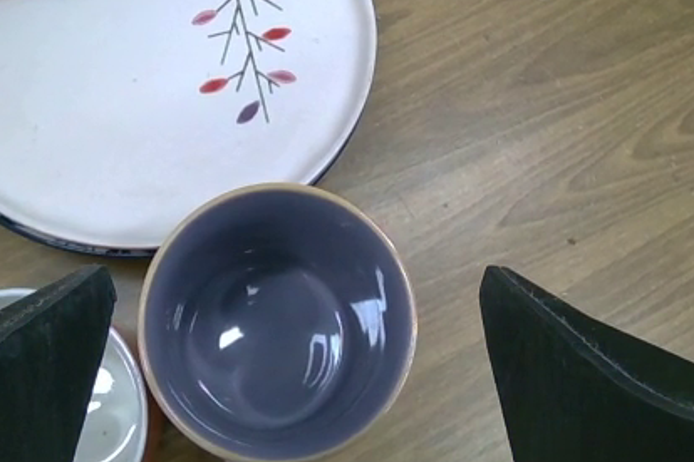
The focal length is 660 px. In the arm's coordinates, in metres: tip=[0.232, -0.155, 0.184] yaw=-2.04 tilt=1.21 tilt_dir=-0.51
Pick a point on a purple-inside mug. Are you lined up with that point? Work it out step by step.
Purple-inside mug: pixel (275, 335)
Going straight down, the gripper lands at: (270, 355)
Offset right in the picture: about 0.002 m
Offset up in the picture: about 0.009 m
Picture right, in the arm's axes = (cos(yaw), sin(yaw)) = (cos(-2.04), sin(-2.04)) = (-0.452, -0.892)
Picture up, in the arm's axes = (-sin(yaw), cos(yaw)) = (0.892, -0.452)
Move = offset right * picture right + offset up * picture up = 0.002 * (-0.452, -0.892) + 0.009 * (0.892, -0.452) = (0.007, -0.006) m
Goal = tip + move = (0.232, -0.155) + (0.007, -0.006) = (0.239, -0.161) m
Length of the move = sqrt(0.007^2 + (-0.006)^2) = 0.009 m
Lined up (within 0.02 m)? 0.009 < 0.02, so yes
